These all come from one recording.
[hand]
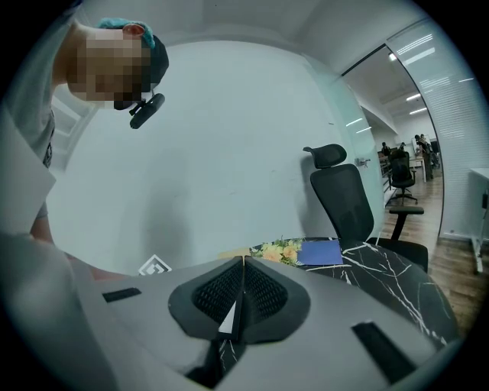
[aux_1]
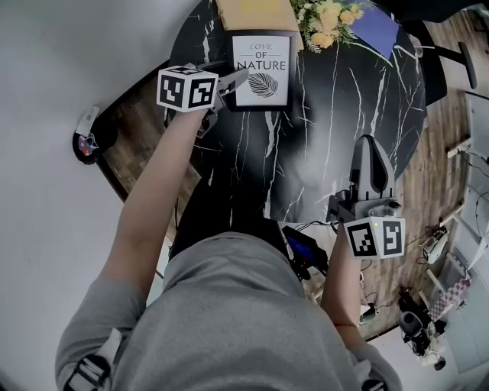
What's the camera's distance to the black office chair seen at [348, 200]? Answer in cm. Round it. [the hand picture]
about 54 centimetres
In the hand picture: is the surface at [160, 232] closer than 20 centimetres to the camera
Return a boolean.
false
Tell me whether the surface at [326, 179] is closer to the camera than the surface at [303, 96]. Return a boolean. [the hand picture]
true
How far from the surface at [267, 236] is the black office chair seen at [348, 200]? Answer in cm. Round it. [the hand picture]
about 52 centimetres
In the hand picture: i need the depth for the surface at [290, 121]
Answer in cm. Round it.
about 71 centimetres
